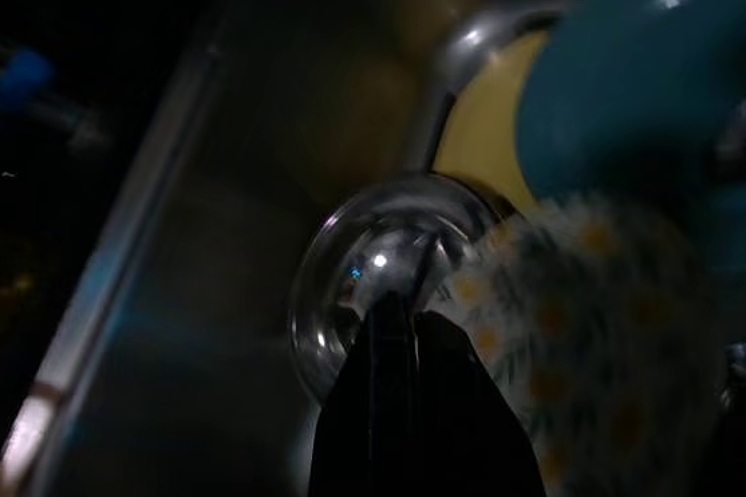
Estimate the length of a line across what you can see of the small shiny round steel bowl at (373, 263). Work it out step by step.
Physical size ~ 16.3 cm
Edge pixels: (293, 344), (457, 180)
Apparent size = sqrt((457 - 293)**2 + (344 - 180)**2) = 232 px
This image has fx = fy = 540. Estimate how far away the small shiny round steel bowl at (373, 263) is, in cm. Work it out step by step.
Depth = focal length * physical size / apparent size = 540 * 16.3 / 232 = 37.9 cm
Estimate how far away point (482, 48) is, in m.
0.45
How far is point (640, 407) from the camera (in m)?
0.19
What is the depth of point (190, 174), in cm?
36.3
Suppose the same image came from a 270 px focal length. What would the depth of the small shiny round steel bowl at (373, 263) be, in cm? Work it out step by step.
Depth = focal length * physical size / apparent size = 270 * 16.3 / 232 = 19.0 cm
